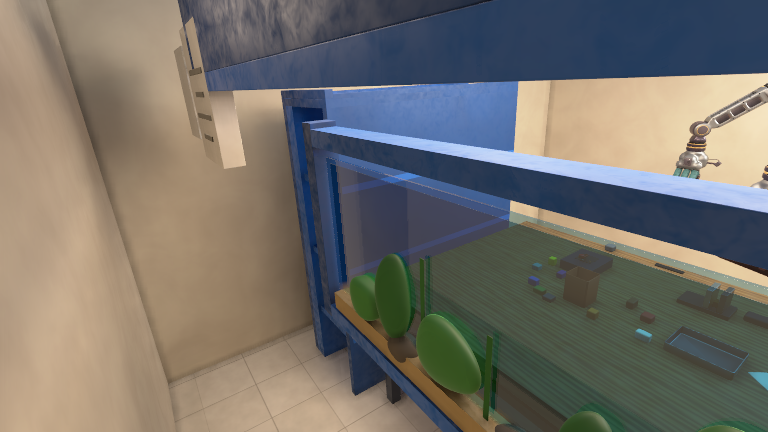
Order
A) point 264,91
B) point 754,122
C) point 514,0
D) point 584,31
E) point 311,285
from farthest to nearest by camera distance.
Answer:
point 754,122
point 311,285
point 264,91
point 514,0
point 584,31

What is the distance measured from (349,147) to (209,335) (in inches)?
77.01

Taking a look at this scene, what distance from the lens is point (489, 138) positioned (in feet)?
7.42

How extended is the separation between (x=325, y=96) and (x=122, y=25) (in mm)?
1089

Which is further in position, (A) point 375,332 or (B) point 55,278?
(A) point 375,332

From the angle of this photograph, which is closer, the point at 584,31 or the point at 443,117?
the point at 584,31

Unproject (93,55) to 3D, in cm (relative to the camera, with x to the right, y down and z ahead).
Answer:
(-136.7, -75.5, 176.0)

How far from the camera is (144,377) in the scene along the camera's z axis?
139.6 centimetres

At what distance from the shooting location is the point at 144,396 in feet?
4.16

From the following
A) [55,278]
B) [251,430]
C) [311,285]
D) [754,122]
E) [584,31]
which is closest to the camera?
[584,31]

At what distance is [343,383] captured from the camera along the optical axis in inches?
89.84

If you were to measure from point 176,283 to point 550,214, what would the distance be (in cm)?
358.5

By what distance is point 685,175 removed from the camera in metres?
2.03

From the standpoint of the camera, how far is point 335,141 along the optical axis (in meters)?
1.14

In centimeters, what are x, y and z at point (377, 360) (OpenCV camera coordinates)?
(-2.2, 48.8, 126.4)

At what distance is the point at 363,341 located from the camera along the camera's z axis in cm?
132.6

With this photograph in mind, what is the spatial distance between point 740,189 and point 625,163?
3.38 m

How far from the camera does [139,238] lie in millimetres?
2060

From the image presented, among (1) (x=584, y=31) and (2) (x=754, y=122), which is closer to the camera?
(1) (x=584, y=31)

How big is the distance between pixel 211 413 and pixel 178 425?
168mm

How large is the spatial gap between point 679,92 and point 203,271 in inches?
144.73

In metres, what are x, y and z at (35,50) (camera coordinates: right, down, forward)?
(-0.986, -0.468, 1.058)

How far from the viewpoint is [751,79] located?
2544 millimetres
